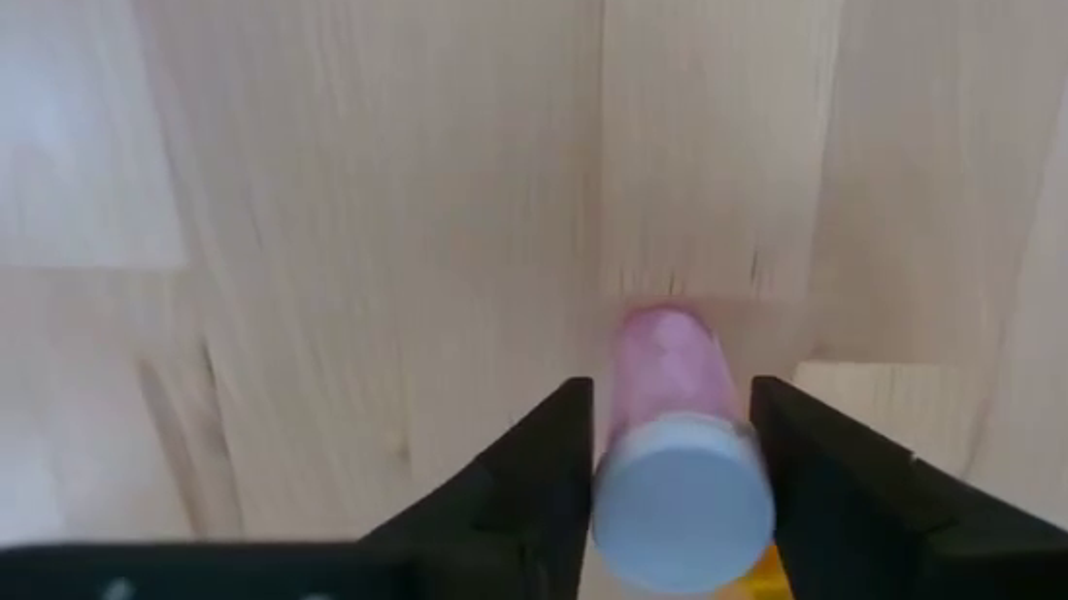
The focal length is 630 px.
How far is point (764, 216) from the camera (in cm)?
13.5
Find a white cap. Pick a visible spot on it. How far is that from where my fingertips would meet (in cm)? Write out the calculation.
Where the fingertips would meet: pixel (682, 405), depth ≈ 10.9 cm
White cap: pixel (684, 515), depth ≈ 8.3 cm
Forward = object depth − fingertip depth = 8.3 − 10.9 = -2.6 cm
Right of the fingertips ≈ -0.2 cm
Down from the fingertips ≈ 1.0 cm
Straight-line distance = √(forward² + right² + down²) = √((-2.6)² + (-0.2)² + 1.0²) = 2.8 cm
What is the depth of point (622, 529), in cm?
8.4
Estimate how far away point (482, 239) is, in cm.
13.8
